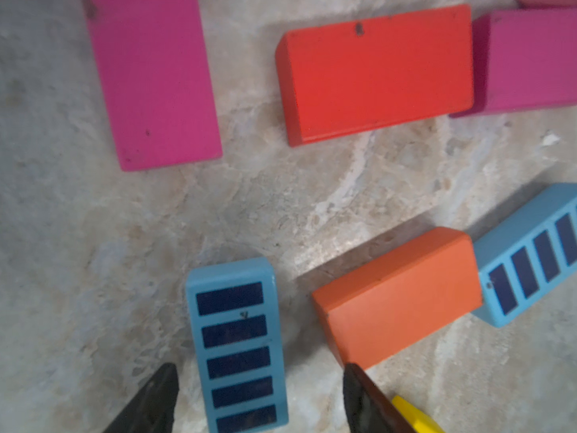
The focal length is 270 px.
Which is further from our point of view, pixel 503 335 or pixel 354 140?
pixel 503 335

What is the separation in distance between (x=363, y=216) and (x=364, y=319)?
3.6 centimetres

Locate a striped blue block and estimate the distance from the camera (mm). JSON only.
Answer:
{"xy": [236, 347], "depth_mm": 87}

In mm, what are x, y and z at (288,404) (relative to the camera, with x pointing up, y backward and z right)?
(-75, -113, 0)

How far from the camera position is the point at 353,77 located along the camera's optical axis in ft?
0.276

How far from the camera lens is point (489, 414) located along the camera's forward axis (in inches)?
5.75

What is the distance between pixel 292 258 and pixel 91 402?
3.53 inches

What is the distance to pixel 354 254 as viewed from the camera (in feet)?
0.363

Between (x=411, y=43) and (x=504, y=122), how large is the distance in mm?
62

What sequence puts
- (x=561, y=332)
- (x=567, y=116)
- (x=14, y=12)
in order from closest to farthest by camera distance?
(x=14, y=12) → (x=567, y=116) → (x=561, y=332)

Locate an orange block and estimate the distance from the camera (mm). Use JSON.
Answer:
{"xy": [397, 298], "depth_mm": 101}

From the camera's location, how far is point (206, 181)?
90 mm

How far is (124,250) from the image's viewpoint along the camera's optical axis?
3.38 inches

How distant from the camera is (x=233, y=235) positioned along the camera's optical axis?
0.312ft

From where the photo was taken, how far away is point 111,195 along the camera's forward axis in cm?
8.2

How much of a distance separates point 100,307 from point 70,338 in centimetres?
1.5

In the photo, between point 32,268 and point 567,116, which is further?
point 567,116

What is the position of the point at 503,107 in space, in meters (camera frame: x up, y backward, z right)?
(0.035, -0.100, 0.072)

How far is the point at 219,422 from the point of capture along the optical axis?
0.089 meters
